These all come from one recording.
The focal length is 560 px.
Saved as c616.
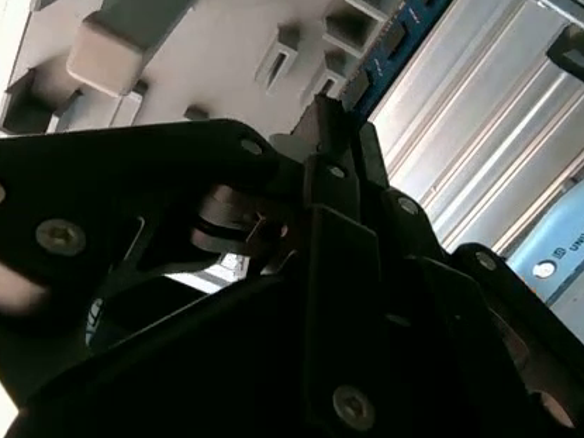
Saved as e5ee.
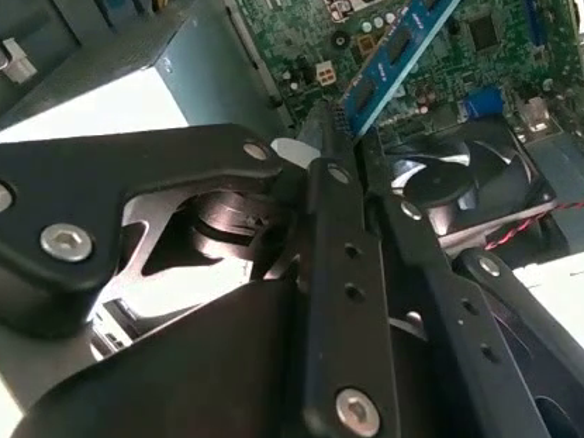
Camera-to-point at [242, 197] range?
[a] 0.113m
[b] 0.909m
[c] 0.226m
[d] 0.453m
a
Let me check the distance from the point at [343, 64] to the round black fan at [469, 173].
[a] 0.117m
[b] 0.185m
a
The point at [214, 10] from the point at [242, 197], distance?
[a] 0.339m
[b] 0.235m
b
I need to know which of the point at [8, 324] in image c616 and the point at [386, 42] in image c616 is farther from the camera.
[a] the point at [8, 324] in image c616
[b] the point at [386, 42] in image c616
b
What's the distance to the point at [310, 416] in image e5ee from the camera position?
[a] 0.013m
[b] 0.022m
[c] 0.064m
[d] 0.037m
c
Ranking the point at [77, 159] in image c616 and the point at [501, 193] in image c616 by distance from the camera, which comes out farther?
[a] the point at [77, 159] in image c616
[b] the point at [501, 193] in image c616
b
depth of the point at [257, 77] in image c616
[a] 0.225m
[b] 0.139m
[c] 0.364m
c
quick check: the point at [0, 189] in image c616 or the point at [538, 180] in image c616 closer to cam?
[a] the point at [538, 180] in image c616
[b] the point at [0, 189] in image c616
b
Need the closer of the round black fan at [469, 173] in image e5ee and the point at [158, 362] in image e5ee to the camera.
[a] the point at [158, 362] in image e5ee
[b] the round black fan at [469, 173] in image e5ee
a
